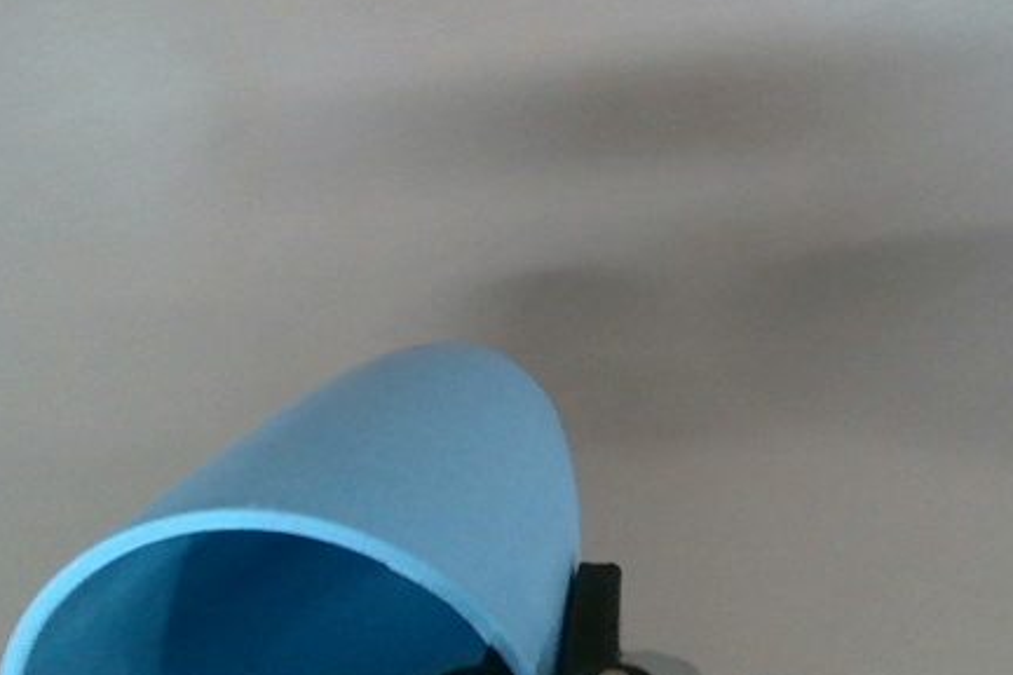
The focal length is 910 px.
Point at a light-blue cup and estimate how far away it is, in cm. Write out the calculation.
Pixel: (388, 535)
Endpoints: (55, 578), (566, 592)
Apparent size = sqrt((566 - 55)**2 + (592 - 578)**2) = 511 px
Actual size ~ 7.0 cm
Depth = focal length * actual size / apparent size = 910 * 7.0 / 511 = 12.5 cm
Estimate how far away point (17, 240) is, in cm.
36.2
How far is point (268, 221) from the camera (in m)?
0.333
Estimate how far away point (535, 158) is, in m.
0.303
